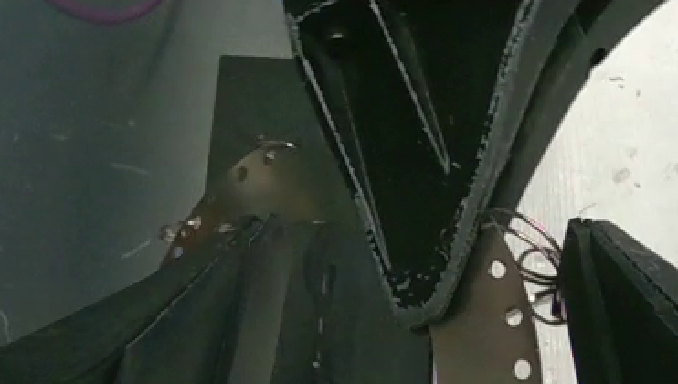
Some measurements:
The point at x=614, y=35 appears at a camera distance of 19.7 cm.
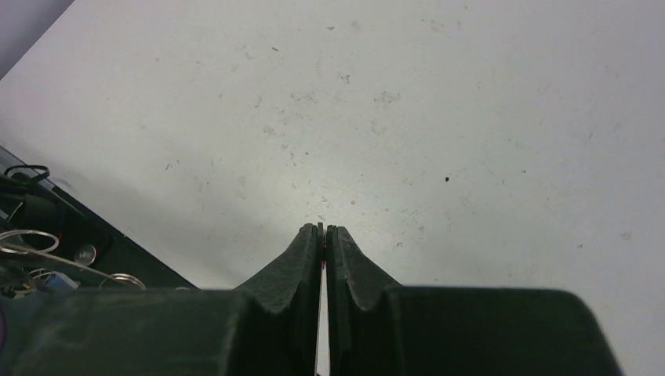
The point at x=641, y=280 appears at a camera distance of 38.1 cm.
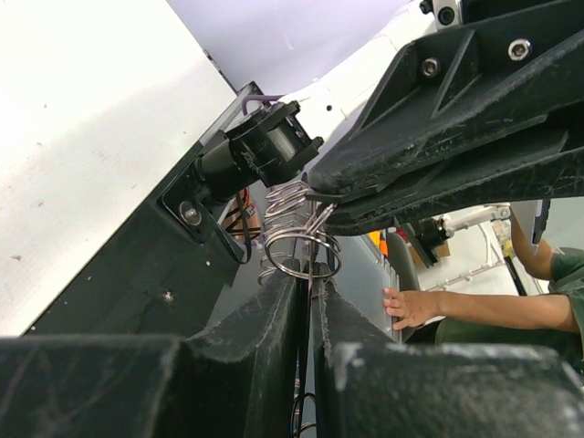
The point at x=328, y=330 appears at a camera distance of 8.1 cm.
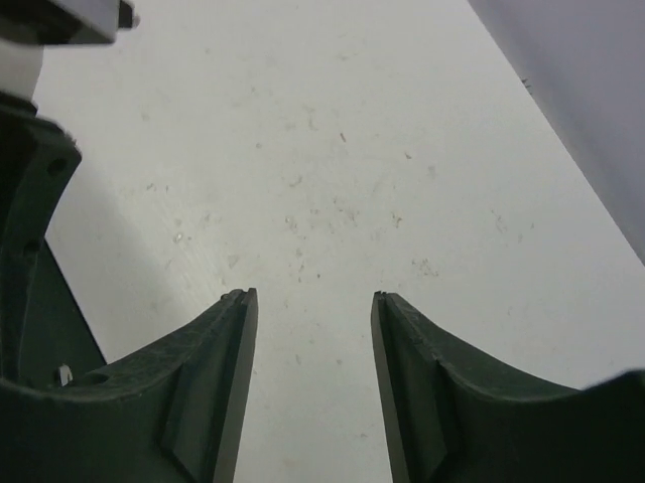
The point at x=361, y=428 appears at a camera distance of 44.8 cm.
